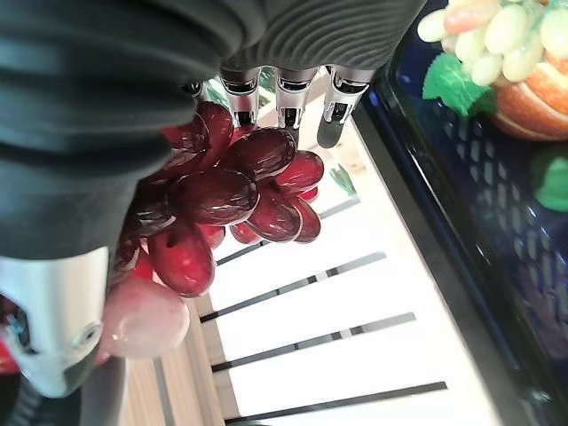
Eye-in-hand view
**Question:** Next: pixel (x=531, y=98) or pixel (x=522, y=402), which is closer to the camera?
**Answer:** pixel (x=522, y=402)

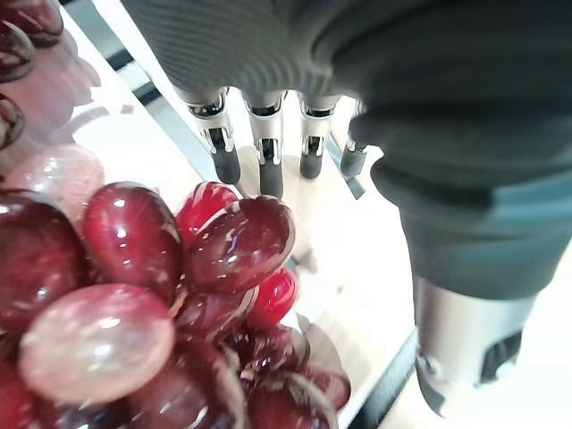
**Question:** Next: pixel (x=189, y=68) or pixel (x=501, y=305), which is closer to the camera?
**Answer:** pixel (x=501, y=305)

